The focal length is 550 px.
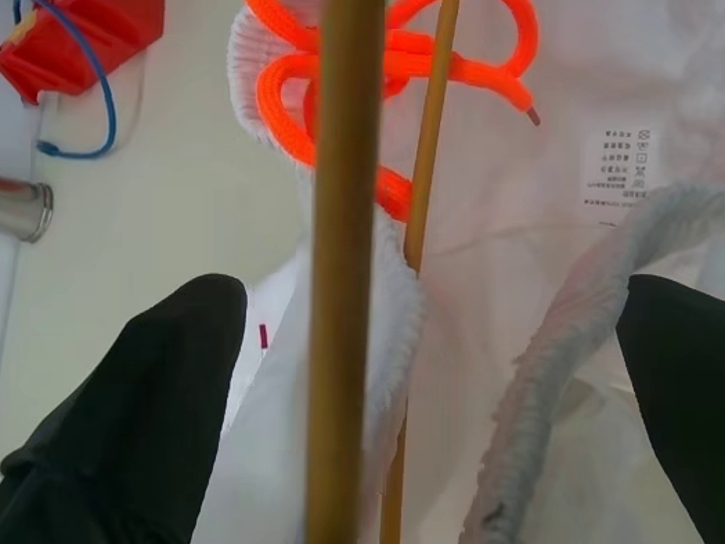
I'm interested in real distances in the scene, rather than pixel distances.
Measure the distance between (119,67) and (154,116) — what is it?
9.5 cm

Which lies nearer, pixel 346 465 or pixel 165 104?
pixel 346 465

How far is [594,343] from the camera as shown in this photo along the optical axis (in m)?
0.086

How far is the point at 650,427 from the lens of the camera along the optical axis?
83 millimetres

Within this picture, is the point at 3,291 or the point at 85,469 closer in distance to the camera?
the point at 85,469

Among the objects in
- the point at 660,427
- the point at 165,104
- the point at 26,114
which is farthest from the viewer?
the point at 26,114

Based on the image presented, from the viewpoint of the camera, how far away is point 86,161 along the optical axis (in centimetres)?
50.8

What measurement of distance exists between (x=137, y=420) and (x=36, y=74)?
53.9 centimetres

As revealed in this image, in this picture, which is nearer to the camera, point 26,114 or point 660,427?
point 660,427

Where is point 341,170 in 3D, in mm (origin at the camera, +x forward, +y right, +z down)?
(63, -3, -12)

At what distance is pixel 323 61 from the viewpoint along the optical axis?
0.198 ft

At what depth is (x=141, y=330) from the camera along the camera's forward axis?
7.3cm

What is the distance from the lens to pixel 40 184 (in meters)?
0.541

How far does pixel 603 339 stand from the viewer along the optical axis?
8.6cm

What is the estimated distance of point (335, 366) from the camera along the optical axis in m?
0.067

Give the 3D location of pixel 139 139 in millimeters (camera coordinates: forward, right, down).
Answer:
(457, -187, -111)

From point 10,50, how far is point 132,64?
3.70 inches

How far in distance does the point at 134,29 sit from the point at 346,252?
0.471 meters

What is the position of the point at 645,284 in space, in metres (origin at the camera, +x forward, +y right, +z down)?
(0.084, 0.045, 0.002)

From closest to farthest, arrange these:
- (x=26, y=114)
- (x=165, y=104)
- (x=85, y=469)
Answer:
(x=85, y=469)
(x=165, y=104)
(x=26, y=114)

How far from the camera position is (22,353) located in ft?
1.681

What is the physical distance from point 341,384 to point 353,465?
0.010 meters

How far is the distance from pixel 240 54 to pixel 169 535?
4.38 inches
